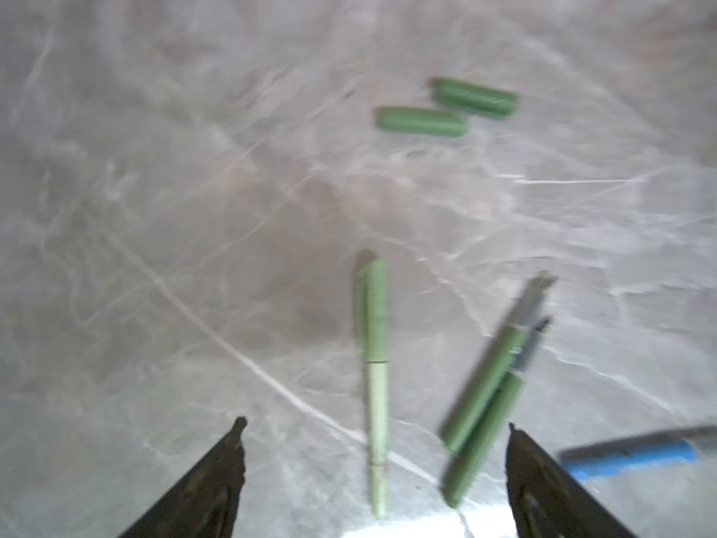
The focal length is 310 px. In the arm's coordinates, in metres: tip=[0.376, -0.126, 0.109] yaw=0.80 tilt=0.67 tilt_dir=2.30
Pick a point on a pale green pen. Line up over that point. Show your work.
Pale green pen: at (378, 418)
Going straight down, the gripper lands at: (362, 398)
Error right in the image ≈ 0.009 m
Error up in the image ≈ -0.009 m
Image right, in the arm's axes = (cos(yaw), sin(yaw)) = (cos(0.80), sin(0.80)) = (0.697, 0.717)
Image up, in the arm's axes = (-sin(yaw), cos(yaw)) = (-0.717, 0.697)
Move = error right × image right + error up × image up = 0.009 × (0.697, 0.717) + (-0.009) × (-0.717, 0.697) = (0.013, 0.000) m
New position = tip + move = (0.376, -0.126) + (0.013, 0.000) = (0.389, -0.126) m
Distance to move = √(0.013² + 0.000²) = 0.013 m
Lined up before moving (within 0.02 m)? 0.013 < 0.02, so yes
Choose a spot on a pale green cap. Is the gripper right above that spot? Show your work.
Pale green cap: at (373, 308)
Going straight down, the gripper lands at: (362, 398)
Error right in the image ≈ 0.006 m
Error up in the image ≈ 0.051 m
Image right, in the arm's axes = (cos(yaw), sin(yaw)) = (cos(0.80), sin(0.80)) = (0.697, 0.717)
Image up, in the arm's axes = (-sin(yaw), cos(yaw)) = (-0.717, 0.697)
Move = error right × image right + error up × image up = 0.006 × (0.697, 0.717) + 0.051 × (-0.717, 0.697) = (-0.032, 0.040) m
New position = tip + move = (0.376, -0.126) + (-0.032, 0.040) = (0.344, -0.086) m
Distance to move = √((-0.032)² + 0.040²) = 0.051 m
Lined up (within 0.02 m)? 0.051 ≥ 0.02, so no
